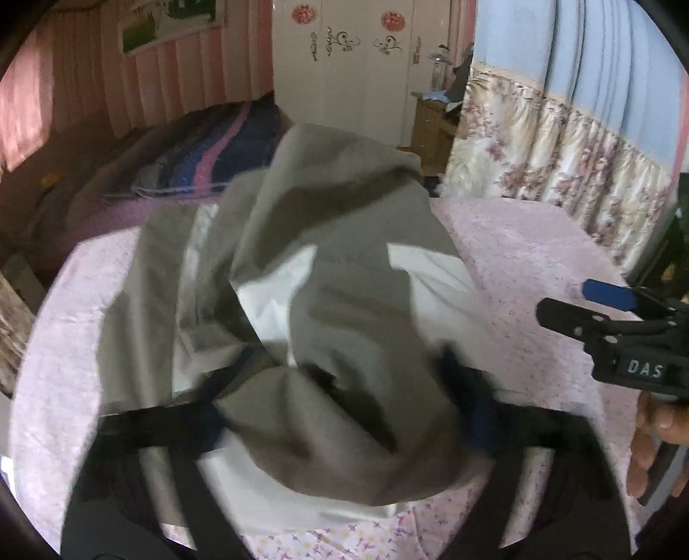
Say the depth of point 521,151. A rough figure will do.
=> roughly 13 in
Find which of point 198,163 and point 144,255 lies farther from the camera.
=> point 198,163
Estimate depth: point 154,229. A rough figure will do.
=> roughly 10 in
i need the depth for point 274,135
A rough figure will do.
=> roughly 55 in
From where this photo was taken, how far away is point 316,54? A rough figure will do.
=> roughly 68 in
I need the actual distance from point 144,255 to point 316,54, not the on-screen one. A rough figure will do.
=> roughly 96 in
